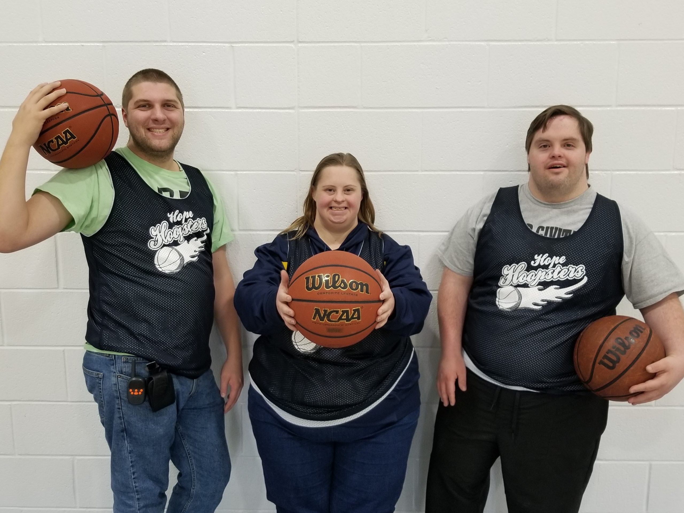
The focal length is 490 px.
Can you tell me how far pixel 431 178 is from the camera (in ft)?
6.00

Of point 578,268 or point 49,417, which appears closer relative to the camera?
point 578,268

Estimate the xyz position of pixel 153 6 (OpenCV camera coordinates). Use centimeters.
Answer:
(-67, -88, 173)

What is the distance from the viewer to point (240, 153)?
71.7 inches

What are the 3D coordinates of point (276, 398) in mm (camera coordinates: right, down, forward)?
(-209, 457, 1570)

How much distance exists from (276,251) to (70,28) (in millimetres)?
1099

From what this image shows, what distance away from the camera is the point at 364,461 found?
1.55 m

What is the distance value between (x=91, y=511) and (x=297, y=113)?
72.8 inches

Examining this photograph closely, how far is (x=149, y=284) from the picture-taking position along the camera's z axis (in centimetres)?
153

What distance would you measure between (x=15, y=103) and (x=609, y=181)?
220cm

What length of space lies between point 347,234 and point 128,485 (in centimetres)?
105

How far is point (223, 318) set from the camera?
1.80m

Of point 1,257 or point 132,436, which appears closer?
point 132,436

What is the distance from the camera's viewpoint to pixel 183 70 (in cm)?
177

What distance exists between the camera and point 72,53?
5.75 feet

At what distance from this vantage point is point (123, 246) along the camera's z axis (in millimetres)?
1525

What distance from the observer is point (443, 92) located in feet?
5.80

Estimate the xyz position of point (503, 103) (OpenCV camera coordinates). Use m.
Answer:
(0.59, -0.55, 1.77)

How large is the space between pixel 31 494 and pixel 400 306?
1784 millimetres

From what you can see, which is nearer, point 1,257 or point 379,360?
point 379,360

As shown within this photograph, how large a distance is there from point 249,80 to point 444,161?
30.4 inches
